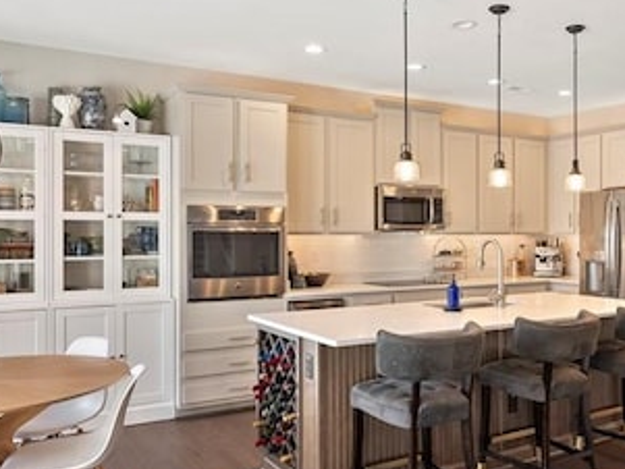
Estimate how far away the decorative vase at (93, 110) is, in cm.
457.0
